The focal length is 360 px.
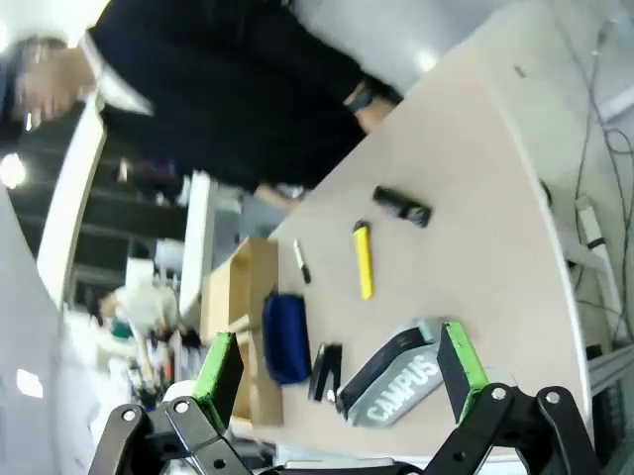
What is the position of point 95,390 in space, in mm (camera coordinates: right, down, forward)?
(-3564, 2351, 4728)

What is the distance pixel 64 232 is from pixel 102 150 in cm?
195.3

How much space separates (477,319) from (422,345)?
81 mm

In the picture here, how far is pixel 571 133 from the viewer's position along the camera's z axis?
106.4 centimetres

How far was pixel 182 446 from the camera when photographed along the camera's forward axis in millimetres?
96

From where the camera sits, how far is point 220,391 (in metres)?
0.118

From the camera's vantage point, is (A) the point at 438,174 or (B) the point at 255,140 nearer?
(A) the point at 438,174

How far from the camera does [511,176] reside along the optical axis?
413mm

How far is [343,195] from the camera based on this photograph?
0.765 metres

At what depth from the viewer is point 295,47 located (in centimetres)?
60.7

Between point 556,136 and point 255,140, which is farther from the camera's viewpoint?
point 556,136

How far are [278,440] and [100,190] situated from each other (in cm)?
684.1

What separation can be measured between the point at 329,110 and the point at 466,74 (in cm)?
33.4

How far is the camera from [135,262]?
5.054 m

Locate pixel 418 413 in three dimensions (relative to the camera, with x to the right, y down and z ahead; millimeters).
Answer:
(150, 249, 480)

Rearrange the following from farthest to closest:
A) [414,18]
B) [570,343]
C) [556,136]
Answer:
[414,18] → [556,136] → [570,343]

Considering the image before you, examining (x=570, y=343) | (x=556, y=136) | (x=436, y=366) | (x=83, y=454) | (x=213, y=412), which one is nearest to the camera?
(x=213, y=412)

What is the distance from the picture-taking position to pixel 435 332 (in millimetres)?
442

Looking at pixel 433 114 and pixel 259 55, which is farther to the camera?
pixel 259 55

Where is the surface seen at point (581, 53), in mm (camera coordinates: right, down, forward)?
(1040, -752, 1004)

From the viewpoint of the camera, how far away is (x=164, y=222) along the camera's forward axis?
6.844 meters

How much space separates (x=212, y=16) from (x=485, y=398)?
2.247 feet

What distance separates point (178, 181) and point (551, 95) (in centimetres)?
388.4
